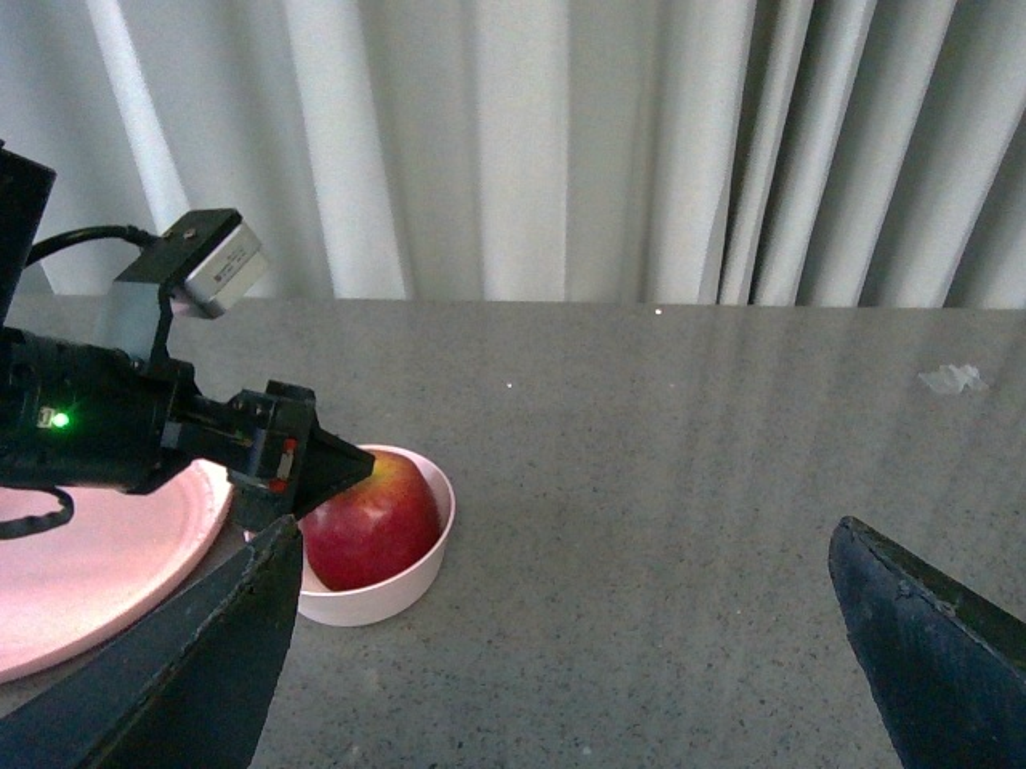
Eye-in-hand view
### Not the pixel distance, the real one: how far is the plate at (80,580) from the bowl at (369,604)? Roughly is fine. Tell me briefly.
The distance of the plate at (80,580) from the bowl at (369,604) is about 19 centimeters.

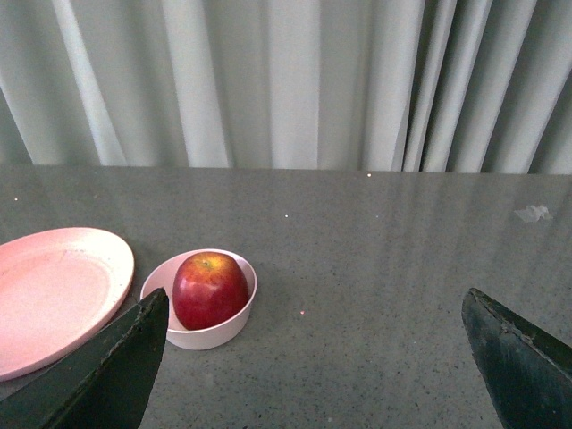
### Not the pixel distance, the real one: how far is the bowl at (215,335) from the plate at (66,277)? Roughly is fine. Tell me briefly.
The distance of the bowl at (215,335) from the plate at (66,277) is about 24 centimeters.

